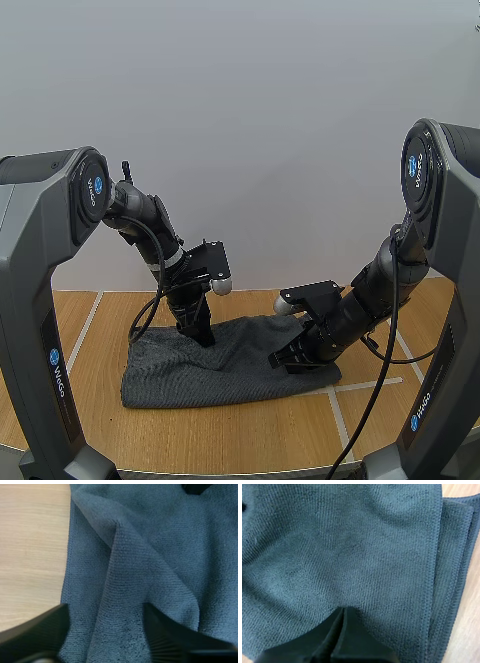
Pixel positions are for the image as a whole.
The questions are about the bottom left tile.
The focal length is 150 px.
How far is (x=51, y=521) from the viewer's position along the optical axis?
0.542 feet

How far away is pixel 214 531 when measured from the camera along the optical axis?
0.465ft

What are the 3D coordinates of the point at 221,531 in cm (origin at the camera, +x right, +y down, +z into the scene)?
(9.7, -3.9, 13.9)

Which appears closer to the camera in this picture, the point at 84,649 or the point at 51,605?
the point at 84,649

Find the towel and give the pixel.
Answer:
(130,569)

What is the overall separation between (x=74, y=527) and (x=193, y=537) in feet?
0.419

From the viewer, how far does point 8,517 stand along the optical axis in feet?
0.546

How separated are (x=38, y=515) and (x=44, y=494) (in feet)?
0.083

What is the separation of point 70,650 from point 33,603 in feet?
0.222

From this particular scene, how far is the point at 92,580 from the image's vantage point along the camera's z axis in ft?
0.474

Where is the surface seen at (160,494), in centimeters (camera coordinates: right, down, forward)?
(4.1, -8.0, 14.9)

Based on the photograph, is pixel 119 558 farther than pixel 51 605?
No

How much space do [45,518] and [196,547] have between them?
0.167 m

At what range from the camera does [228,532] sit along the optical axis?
137 mm

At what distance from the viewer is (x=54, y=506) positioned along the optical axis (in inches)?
6.55

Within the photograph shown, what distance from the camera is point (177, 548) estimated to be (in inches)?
5.65

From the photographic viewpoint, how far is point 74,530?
163 mm

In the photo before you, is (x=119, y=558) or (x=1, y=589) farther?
(x=1, y=589)
